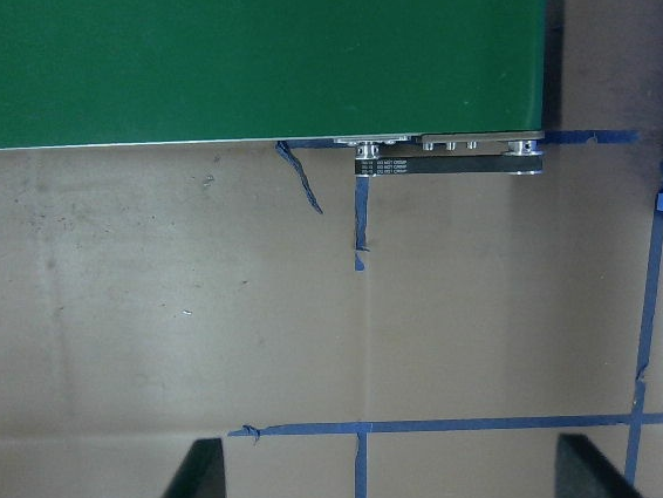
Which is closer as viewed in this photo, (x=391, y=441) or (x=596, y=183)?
(x=596, y=183)

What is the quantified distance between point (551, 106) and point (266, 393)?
1.065 ft

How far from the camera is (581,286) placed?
1.452ft

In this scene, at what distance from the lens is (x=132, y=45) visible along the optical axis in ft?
1.121

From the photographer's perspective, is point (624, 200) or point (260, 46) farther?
point (624, 200)

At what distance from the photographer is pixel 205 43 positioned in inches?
13.45

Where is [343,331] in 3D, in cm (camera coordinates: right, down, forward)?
(1.0, 6.8, 45.0)

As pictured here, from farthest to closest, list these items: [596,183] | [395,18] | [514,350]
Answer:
[514,350] → [596,183] → [395,18]

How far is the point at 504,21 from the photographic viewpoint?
0.338 metres

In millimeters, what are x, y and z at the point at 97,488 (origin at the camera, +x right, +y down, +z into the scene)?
(-203, 208, 478)

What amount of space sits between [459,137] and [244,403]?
0.280 metres

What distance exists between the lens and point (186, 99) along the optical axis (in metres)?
0.348

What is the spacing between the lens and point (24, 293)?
0.442 metres

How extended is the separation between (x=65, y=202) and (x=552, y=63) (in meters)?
0.387

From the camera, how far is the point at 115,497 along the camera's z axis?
0.480 metres

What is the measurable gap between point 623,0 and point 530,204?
164mm

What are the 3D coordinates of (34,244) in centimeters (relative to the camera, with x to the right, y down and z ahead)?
(-23.3, -0.4, 43.4)

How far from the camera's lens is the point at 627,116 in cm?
41.5

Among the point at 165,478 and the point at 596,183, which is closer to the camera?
the point at 596,183

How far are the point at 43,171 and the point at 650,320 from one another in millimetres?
502

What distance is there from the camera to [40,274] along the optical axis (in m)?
0.439

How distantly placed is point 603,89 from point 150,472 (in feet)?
1.597

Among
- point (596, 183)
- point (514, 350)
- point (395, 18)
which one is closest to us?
point (395, 18)
